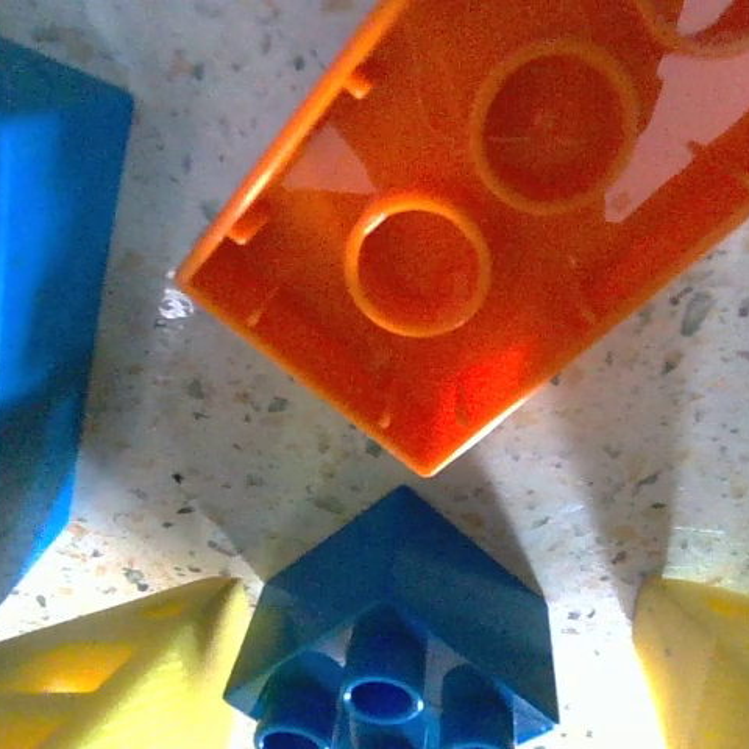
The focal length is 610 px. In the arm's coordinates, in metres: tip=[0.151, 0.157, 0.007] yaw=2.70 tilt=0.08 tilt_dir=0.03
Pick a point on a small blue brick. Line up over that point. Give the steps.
Small blue brick: at (30, 133)
Where the gripper would land: (442, 607)
Gap right in the image ≈ -0.031 m
Gap up in the image ≈ 0.070 m
Image right, in the arm's axes = (cos(yaw), sin(yaw)) = (cos(2.70), sin(2.70)) = (-0.904, 0.427)
Image up, in the arm's axes = (-sin(yaw), cos(yaw)) = (-0.427, -0.904)
Move = gap right · image right + gap up · image up = -0.031 · (-0.904, 0.427) + 0.070 · (-0.427, -0.904) = (-0.002, -0.077) m
Goal = tip + move = (0.151, 0.157) + (-0.002, -0.077) = (0.149, 0.080) m
Distance to move = √((-0.002)² + (-0.077)²) = 0.077 m
Lined up to begin with (within 0.02 m)? 0.077 ≥ 0.02, so no
